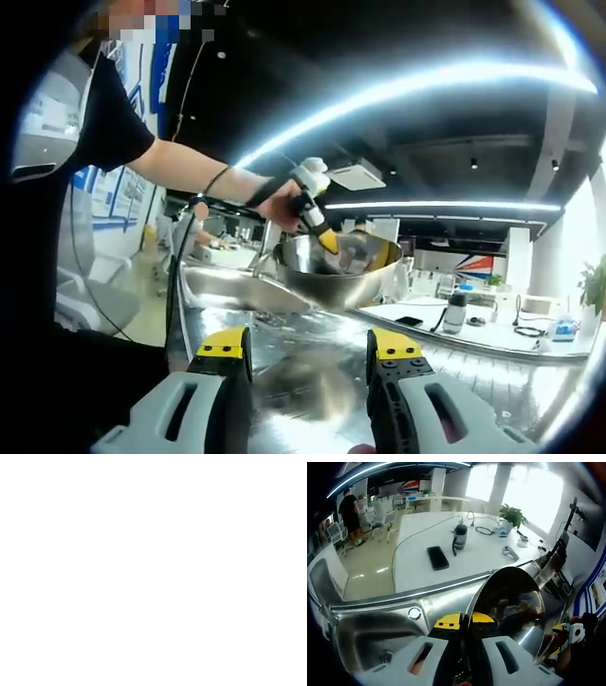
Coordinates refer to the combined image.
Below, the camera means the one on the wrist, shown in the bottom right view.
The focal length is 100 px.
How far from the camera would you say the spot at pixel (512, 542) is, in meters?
0.804 m

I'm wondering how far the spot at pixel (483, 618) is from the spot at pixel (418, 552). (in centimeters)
48.8 cm

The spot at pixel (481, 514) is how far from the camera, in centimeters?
140.4 cm

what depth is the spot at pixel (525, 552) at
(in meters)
0.722 m

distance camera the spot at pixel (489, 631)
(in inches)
2.7 in

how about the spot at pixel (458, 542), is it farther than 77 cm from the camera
No

